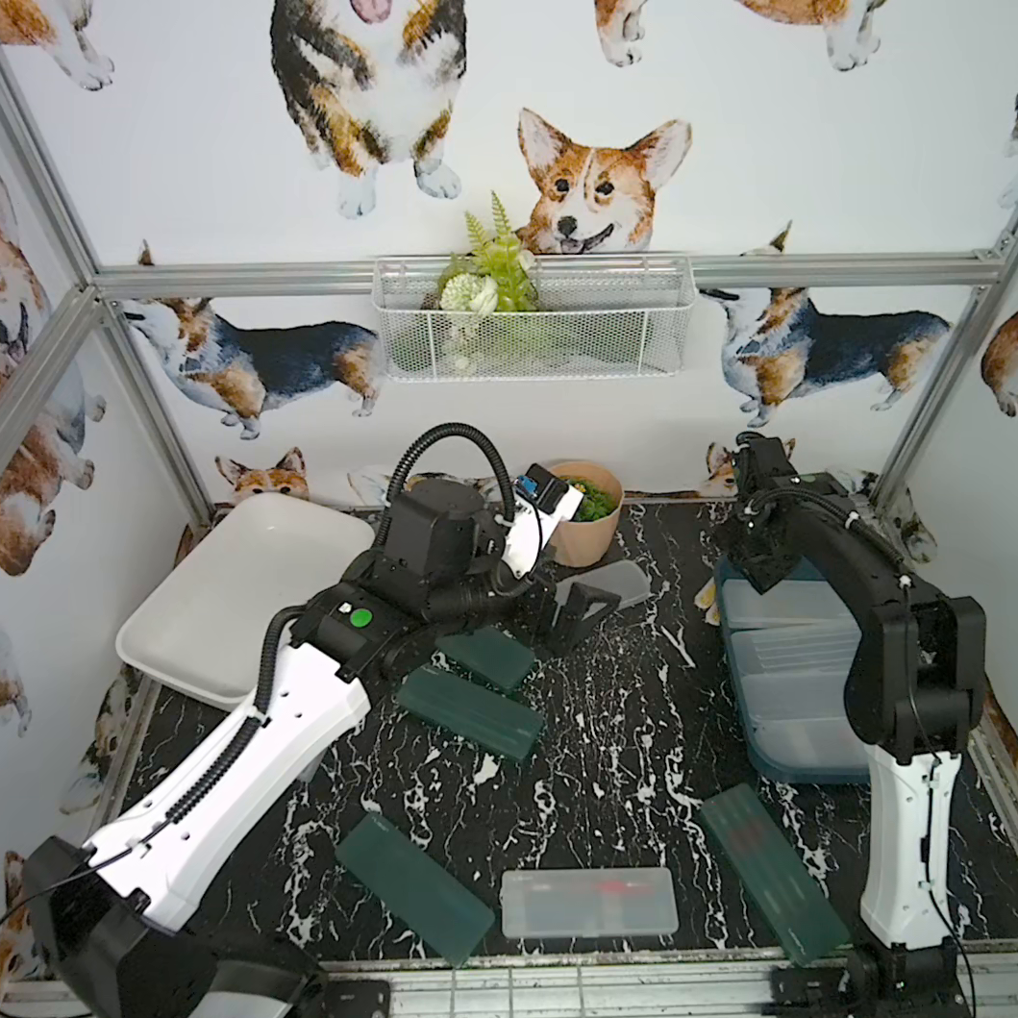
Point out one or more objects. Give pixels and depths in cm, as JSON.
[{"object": "clear pencil case top", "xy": [626, 581], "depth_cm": 113.6}, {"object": "clear case with red pen", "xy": [621, 902], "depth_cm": 82.4}]
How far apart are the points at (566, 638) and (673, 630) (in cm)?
50.4
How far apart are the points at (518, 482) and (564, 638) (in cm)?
14.0
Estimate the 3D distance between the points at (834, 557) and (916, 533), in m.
0.65
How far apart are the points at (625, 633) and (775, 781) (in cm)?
28.9
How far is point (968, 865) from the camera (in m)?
0.85
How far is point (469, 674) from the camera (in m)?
1.03
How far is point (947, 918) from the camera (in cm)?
65.3
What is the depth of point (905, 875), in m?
0.64
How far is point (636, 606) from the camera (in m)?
1.11
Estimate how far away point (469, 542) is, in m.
0.55
